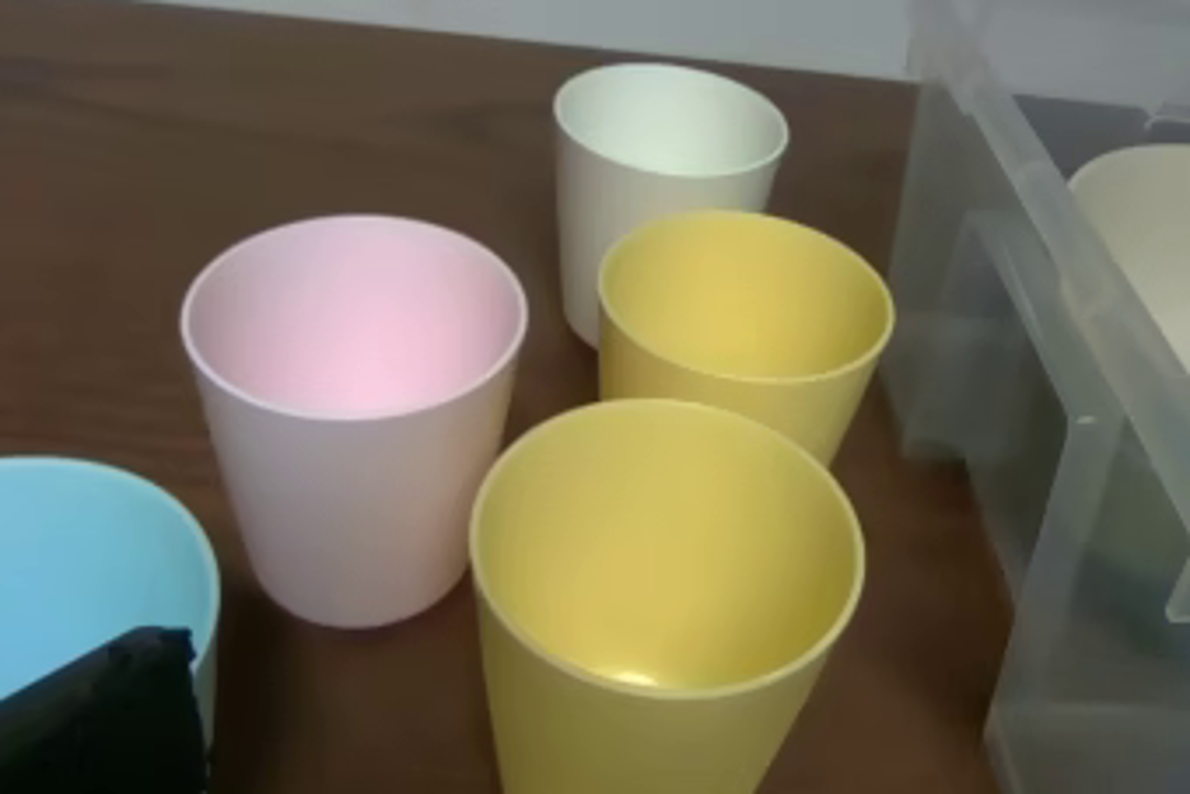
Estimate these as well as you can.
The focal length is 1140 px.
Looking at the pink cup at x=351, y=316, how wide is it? ~2.7 inches
